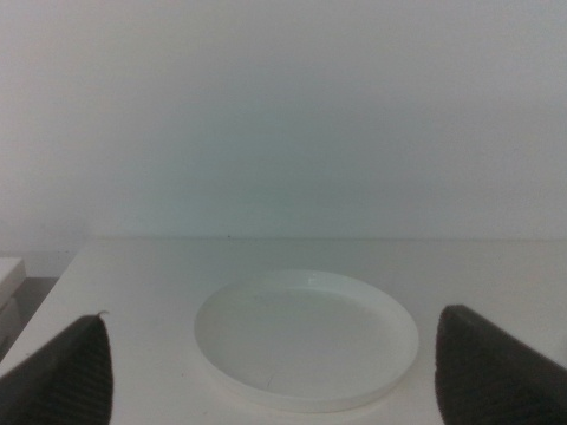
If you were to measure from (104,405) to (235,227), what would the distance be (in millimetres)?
541

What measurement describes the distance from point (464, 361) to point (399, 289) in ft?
1.50

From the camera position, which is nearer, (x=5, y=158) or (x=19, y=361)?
(x=19, y=361)

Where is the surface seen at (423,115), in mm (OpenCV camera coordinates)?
(157, -110, 612)

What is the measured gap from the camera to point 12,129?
59.5cm

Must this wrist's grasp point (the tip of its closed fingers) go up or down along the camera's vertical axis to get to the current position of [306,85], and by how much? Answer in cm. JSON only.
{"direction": "up", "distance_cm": 17.1}

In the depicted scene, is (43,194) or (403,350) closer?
(403,350)

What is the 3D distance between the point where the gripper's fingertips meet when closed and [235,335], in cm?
35.6

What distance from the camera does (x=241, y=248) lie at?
637mm

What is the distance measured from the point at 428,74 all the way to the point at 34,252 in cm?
51.2

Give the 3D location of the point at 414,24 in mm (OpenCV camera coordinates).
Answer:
(136, -198, 572)

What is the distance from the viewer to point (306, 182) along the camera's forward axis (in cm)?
63.5

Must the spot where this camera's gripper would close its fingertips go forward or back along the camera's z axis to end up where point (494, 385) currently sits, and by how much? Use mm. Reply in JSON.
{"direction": "back", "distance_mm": 24}

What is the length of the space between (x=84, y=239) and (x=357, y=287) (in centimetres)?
34.7

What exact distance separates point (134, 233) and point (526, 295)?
442 mm

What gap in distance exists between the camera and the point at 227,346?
45.0 cm

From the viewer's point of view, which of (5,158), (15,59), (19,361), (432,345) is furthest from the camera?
(5,158)

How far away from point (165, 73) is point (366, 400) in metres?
0.39

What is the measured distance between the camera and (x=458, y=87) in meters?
0.60

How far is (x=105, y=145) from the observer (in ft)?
1.99

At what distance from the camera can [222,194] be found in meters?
0.64

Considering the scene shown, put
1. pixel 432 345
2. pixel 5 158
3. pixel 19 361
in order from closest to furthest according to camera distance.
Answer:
pixel 19 361
pixel 432 345
pixel 5 158

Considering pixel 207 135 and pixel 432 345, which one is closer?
pixel 432 345

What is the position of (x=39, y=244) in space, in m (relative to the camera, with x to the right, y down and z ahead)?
(-0.303, 0.040, 0.652)

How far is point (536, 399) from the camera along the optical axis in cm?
8.3

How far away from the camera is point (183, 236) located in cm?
65.6

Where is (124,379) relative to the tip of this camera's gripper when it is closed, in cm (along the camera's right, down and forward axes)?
(-12.1, 9.8, 29.1)
